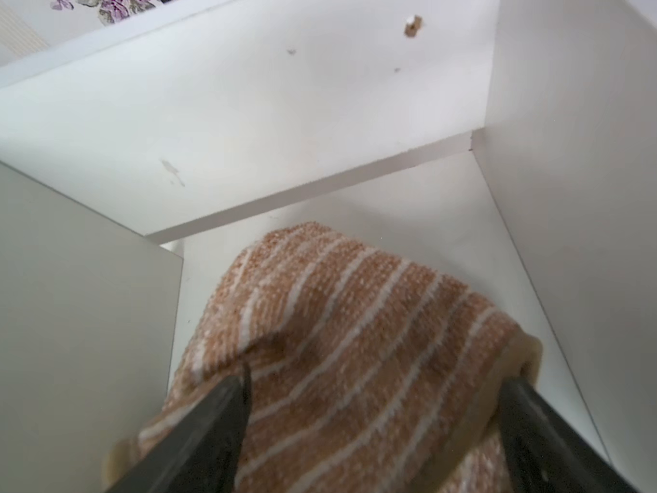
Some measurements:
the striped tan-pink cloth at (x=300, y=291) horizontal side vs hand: Left.
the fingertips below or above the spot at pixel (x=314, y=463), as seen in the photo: Above.
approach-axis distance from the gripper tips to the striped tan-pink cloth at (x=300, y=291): 1.1 inches.
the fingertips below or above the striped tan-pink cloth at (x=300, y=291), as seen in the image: Below.
